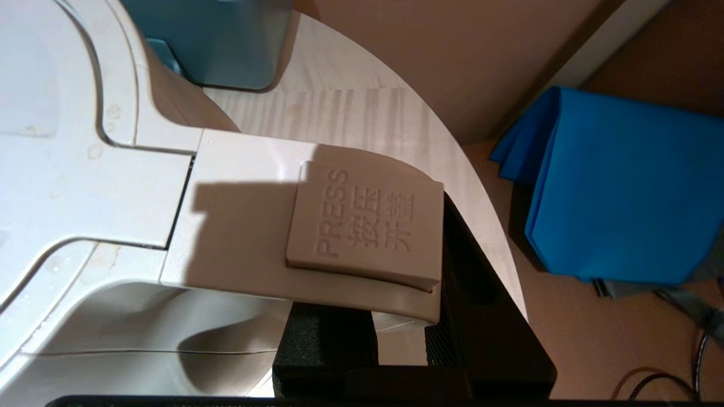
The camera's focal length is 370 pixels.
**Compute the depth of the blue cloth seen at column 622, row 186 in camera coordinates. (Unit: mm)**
About 465 millimetres.

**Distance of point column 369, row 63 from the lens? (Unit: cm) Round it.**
Around 29 centimetres.

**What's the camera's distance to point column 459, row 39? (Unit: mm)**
About 445 millimetres.

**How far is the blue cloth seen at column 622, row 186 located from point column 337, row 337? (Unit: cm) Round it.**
52 centimetres

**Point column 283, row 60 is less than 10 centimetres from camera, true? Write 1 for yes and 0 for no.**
0

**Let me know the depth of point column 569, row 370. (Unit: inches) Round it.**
About 20 inches.

